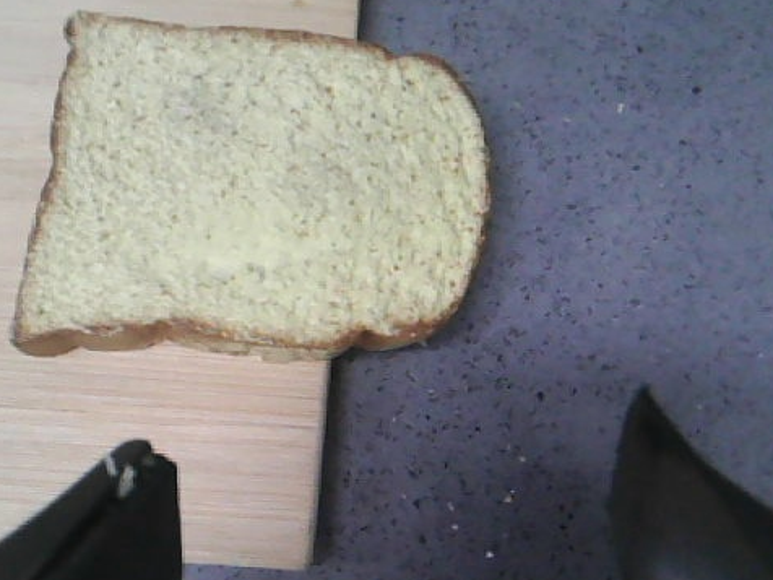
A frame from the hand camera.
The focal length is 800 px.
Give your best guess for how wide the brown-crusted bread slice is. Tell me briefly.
It's about 0.139 meters across.
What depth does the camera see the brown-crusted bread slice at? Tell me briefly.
I'd estimate 0.257 meters.
